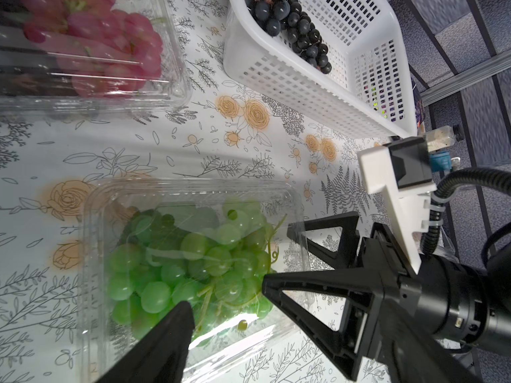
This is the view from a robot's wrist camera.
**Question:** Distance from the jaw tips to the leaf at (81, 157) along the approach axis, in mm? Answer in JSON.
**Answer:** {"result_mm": 107}

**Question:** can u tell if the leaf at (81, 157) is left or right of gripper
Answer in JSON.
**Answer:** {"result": "left"}

